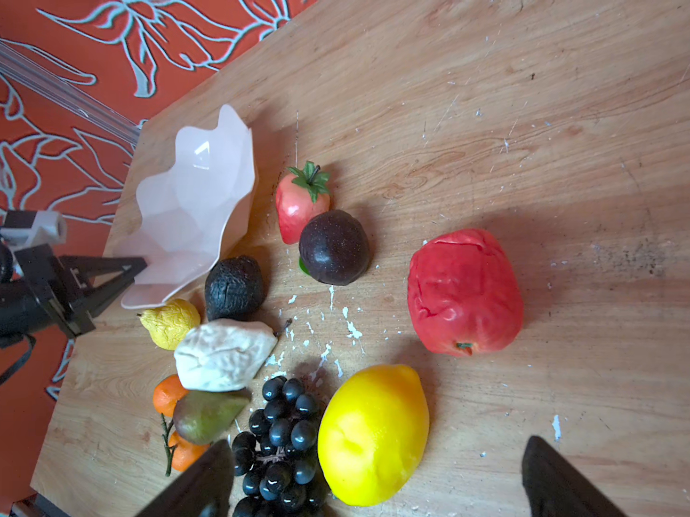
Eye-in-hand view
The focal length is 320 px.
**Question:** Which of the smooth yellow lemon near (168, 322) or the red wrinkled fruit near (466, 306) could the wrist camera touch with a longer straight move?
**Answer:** the smooth yellow lemon

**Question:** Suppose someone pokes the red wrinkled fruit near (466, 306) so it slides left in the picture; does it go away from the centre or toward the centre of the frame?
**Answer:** toward the centre

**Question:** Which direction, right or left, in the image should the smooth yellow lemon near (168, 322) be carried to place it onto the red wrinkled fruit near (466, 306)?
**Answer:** right

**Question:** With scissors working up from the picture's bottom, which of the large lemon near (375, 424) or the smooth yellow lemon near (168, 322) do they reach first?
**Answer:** the large lemon

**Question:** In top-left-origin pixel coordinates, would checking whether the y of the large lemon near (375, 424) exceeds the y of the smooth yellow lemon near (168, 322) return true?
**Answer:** yes

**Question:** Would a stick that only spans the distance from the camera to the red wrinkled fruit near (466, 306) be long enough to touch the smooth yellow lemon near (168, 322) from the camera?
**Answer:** no

